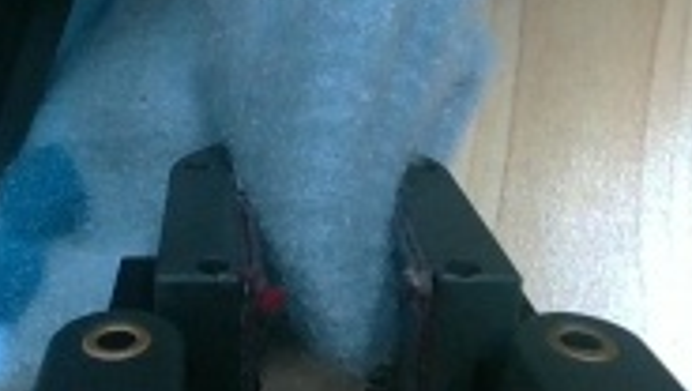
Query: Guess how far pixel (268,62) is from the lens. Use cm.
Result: 9.6 centimeters
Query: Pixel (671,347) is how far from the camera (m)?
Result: 0.118 meters
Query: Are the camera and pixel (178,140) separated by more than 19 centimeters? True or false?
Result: false
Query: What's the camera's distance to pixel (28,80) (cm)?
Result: 10.1 centimeters
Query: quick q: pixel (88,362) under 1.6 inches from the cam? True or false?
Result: false
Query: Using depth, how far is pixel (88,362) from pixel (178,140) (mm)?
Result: 42 millimeters
